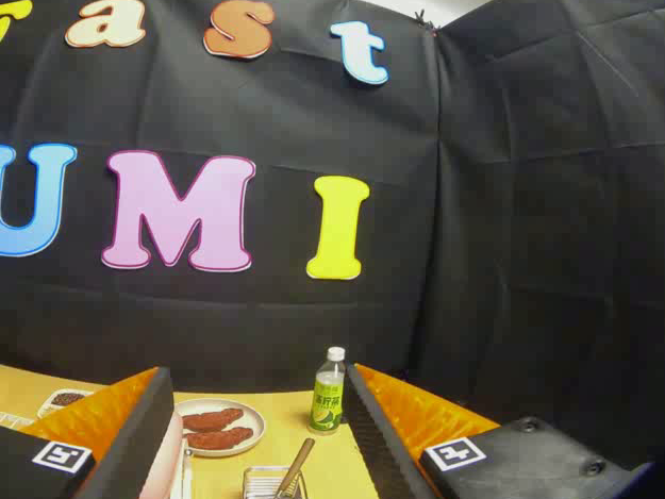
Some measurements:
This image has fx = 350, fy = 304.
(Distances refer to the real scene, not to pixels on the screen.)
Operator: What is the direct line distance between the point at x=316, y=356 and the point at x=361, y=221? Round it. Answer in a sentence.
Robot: The point at x=316, y=356 and the point at x=361, y=221 sit about 16 inches from each other.
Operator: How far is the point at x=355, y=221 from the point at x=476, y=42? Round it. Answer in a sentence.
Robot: distance from the point at x=355, y=221 to the point at x=476, y=42 is roughly 33 inches
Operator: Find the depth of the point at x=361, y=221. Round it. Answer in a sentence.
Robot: Relative to the camera, the point at x=361, y=221 sits at a depth of 36 inches.
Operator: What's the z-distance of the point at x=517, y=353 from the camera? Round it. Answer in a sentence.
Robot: In camera coordinates, the point at x=517, y=353 has a depth of 31 inches.
